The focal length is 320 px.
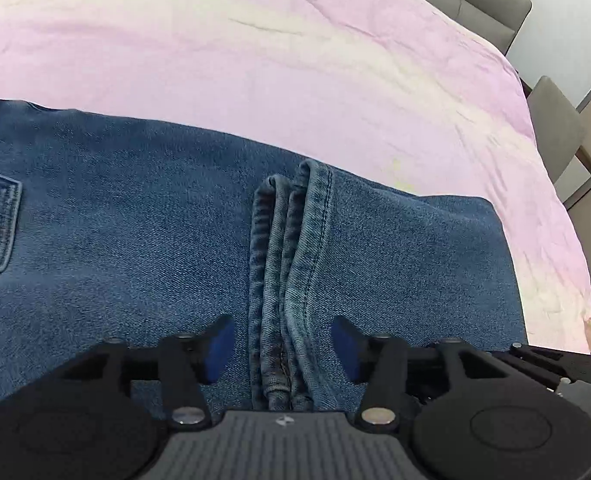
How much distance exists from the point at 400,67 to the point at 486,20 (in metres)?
0.805

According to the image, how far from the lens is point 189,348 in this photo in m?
0.094

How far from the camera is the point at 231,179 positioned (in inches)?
8.28

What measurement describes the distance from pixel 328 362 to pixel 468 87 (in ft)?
2.678

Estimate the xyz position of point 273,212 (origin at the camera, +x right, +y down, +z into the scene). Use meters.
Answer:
(-0.014, -0.017, 0.203)

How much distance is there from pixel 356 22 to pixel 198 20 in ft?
1.342

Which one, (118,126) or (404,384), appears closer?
(404,384)

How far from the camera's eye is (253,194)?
0.694 feet

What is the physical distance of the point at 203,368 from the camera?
0.087m

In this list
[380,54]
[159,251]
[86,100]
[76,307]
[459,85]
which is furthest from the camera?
[459,85]

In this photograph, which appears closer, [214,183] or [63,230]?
[63,230]

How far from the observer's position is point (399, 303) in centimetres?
19.2

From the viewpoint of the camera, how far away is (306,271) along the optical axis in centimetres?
18.6

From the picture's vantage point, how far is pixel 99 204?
0.173 metres

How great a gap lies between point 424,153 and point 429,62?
16.75 inches

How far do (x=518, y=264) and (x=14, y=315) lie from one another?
0.517 metres

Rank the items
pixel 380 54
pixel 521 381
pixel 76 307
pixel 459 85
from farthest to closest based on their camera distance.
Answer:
pixel 459 85 > pixel 380 54 > pixel 76 307 > pixel 521 381

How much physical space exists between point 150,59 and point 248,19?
0.772 ft

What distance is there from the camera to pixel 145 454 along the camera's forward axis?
45 millimetres

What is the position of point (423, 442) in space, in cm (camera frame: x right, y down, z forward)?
(2.5, 3.9, 5.0)

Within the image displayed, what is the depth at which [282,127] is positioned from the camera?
307 mm

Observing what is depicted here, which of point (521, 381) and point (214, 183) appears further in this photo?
point (214, 183)

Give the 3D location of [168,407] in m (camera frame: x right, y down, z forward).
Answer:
(-0.029, 0.038, 0.062)
